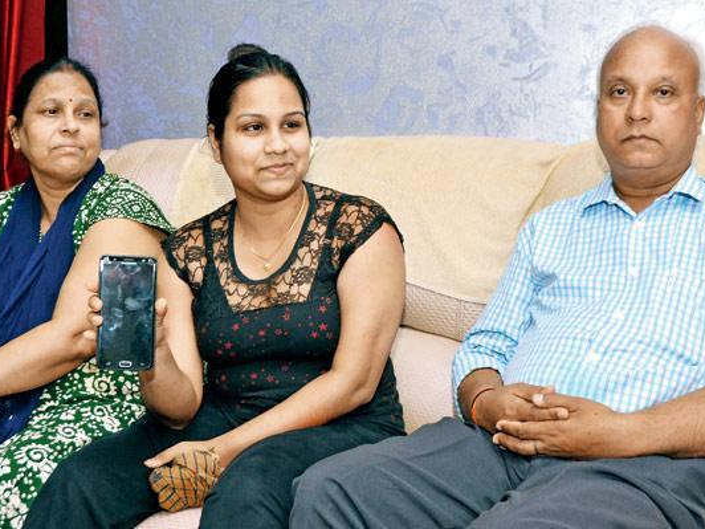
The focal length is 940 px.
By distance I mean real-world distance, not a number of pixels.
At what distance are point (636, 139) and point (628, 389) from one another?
1.34ft

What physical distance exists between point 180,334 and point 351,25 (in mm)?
1034

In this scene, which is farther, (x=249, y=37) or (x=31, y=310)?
(x=249, y=37)

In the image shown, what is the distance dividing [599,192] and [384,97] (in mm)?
833

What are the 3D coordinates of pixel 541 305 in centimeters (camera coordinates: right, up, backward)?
(34, -7, -168)

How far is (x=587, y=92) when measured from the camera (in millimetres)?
2062

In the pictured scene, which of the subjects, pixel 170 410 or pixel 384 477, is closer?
pixel 384 477

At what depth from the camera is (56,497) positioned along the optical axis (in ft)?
4.71

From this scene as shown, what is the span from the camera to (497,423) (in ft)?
4.84

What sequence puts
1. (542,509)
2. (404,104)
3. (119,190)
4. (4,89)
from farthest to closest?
(4,89), (404,104), (119,190), (542,509)

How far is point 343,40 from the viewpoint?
2.40 meters

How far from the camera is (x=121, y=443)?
1.57 metres

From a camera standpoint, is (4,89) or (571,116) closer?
(571,116)

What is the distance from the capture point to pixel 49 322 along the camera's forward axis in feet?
5.76

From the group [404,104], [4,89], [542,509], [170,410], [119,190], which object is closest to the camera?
[542,509]

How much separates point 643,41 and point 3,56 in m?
1.95

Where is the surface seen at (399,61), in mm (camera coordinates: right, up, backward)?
(115, 496, -2300)

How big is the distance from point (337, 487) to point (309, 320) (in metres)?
0.39

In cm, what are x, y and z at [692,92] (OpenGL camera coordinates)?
(56, 28, -155)

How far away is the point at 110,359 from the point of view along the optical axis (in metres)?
1.41

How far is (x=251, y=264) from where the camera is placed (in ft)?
5.71

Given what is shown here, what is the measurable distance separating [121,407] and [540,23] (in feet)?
3.97

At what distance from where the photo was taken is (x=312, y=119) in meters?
2.48
